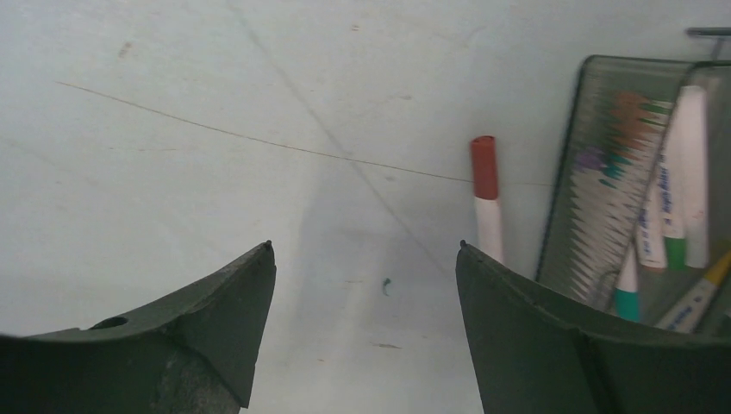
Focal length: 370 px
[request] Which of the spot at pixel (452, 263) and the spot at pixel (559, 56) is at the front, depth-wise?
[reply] the spot at pixel (559, 56)
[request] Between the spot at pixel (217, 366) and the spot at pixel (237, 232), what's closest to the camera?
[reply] the spot at pixel (217, 366)
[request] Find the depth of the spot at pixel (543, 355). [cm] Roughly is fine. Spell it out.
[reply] eight centimetres
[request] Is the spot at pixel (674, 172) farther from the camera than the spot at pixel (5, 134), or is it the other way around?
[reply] the spot at pixel (674, 172)
